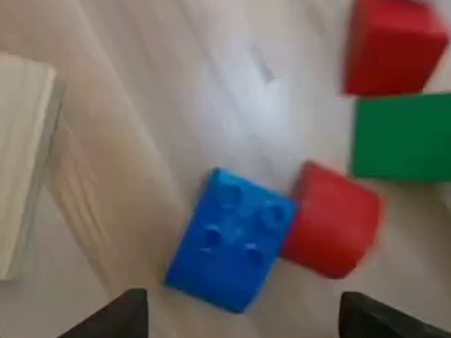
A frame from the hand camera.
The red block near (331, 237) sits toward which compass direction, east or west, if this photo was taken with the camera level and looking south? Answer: west
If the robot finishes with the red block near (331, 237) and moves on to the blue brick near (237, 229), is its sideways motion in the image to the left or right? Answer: left
